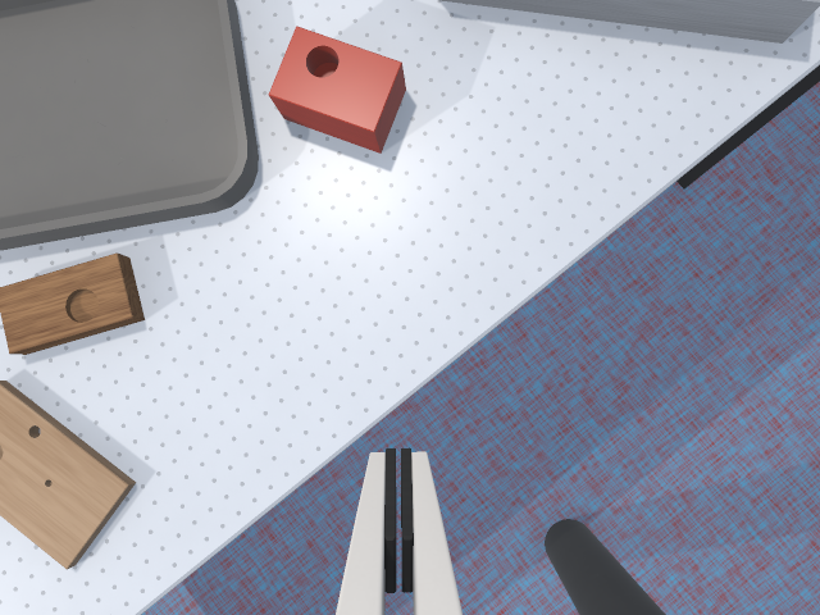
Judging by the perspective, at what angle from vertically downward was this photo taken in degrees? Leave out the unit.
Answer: 6
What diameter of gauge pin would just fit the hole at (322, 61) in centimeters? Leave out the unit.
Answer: 1.9
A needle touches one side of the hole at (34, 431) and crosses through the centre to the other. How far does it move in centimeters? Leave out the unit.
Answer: 0.7
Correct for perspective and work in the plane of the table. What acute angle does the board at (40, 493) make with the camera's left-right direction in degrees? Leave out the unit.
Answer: 36
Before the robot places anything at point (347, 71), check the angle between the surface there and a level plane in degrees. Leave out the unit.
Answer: 0
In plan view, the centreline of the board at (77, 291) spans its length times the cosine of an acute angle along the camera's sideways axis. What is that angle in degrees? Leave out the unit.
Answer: 16
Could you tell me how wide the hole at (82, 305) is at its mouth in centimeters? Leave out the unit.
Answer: 2.0
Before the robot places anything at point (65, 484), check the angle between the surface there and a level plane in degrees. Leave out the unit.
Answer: 0
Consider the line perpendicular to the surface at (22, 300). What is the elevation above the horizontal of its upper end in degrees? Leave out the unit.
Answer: 90
